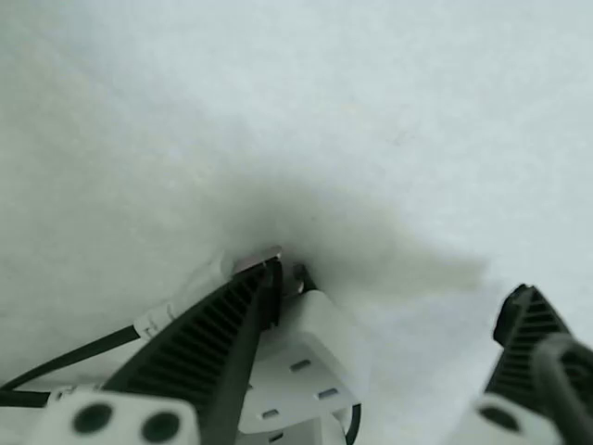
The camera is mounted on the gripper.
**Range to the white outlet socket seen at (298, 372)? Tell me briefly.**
The camera is separated from the white outlet socket seen at (298, 372) by 12.8 cm.

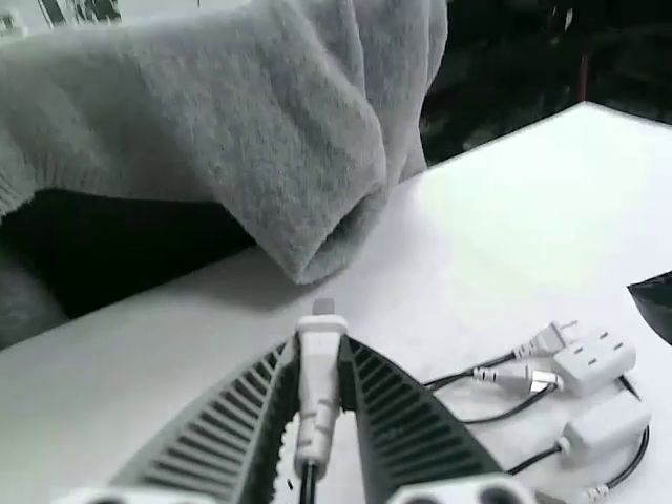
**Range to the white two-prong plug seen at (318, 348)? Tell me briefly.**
The camera is separated from the white two-prong plug seen at (318, 348) by 12.7 cm.

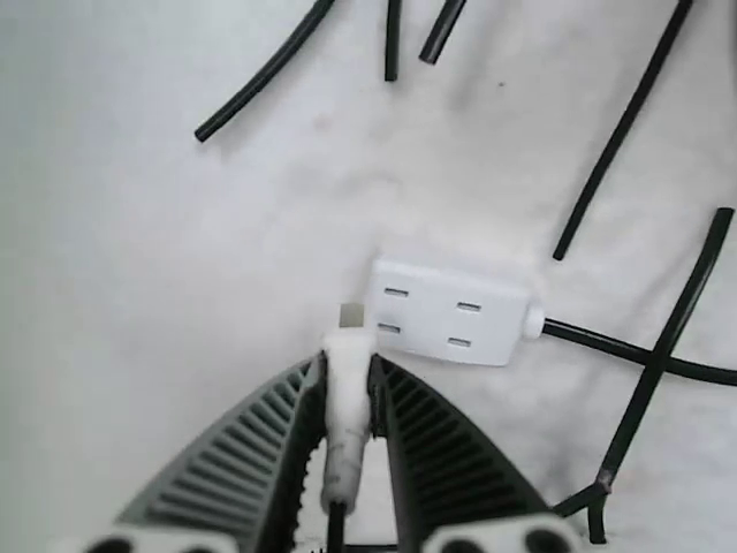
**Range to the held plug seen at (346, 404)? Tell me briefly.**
The camera is separated from the held plug seen at (346, 404) by 12.0 cm.

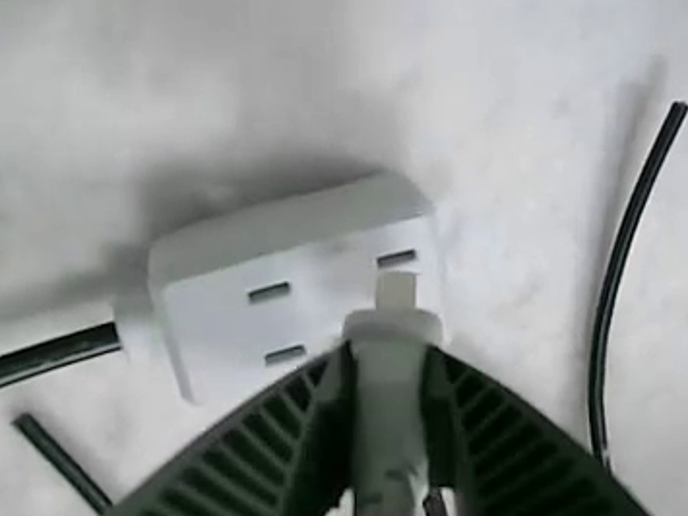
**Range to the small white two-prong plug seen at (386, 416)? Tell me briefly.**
The camera is separated from the small white two-prong plug seen at (386, 416) by 12.2 cm.

